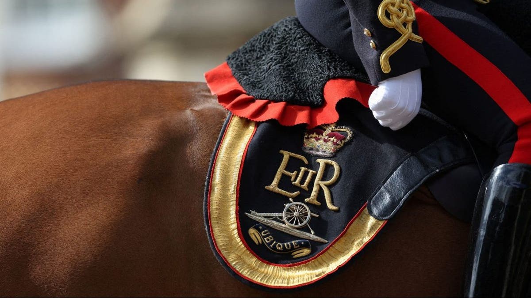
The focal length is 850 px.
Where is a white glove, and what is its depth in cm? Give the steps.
Position in the image: (397, 99)
Edges: (379, 122), (420, 70)
Size in pixels = √((420 − 379)² + (122 − 70)²) = 66 px
Physical size ≈ 9.9 cm
Depth = focal length × physical size ÷ size in pixels = 850 × 9.9 ÷ 66 = 127.5 cm
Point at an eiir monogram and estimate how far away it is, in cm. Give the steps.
Position in the image: (308, 179)
Edges: (276, 171), (331, 184)
Size in pixels = √((331 − 276)² + (184 − 171)²) = 57 px
Physical size ≈ 8.6 cm
Depth = focal length × physical size ÷ size in pixels = 850 × 8.6 ÷ 57 = 128.2 cm
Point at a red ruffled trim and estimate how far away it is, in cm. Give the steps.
Position in the image: (284, 110)
Edges: (210, 90), (367, 105)
Size in pixels = √((367 − 210)² + (105 − 90)²) = 158 px
Physical size ≈ 24.9 cm
Depth = focal length × physical size ÷ size in pixels = 850 × 24.9 ÷ 158 = 134.0 cm
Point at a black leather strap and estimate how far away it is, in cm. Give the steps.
Position in the image: (417, 174)
Edges: (369, 211), (463, 139)
Size in pixels = √((463 − 369)² + (211 − 139)²) = 118 px
Physical size ≈ 18.1 cm
Depth = focal length × physical size ÷ size in pixels = 850 × 18.1 ÷ 118 = 130.4 cm
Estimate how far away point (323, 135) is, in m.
1.335
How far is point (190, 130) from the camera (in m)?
1.360
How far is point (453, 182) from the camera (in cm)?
129.6
